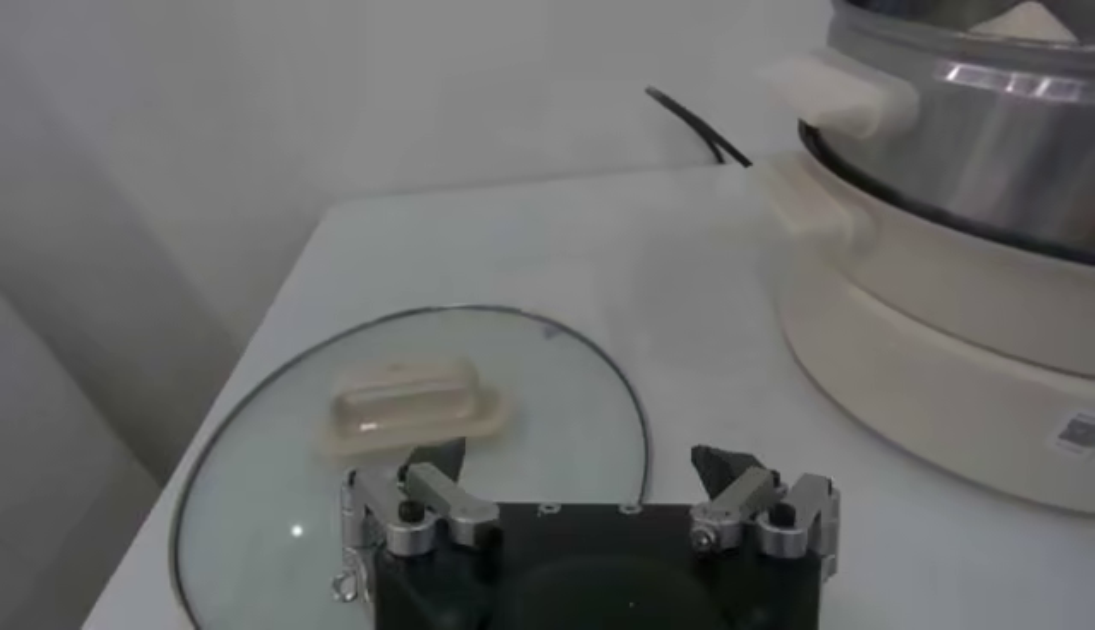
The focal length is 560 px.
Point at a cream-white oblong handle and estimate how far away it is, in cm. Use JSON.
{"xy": [849, 100], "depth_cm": 24.6}
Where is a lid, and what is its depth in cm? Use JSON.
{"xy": [257, 550], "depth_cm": 30.4}
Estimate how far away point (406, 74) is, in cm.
57.1
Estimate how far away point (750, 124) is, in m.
0.63
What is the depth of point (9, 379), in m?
0.54
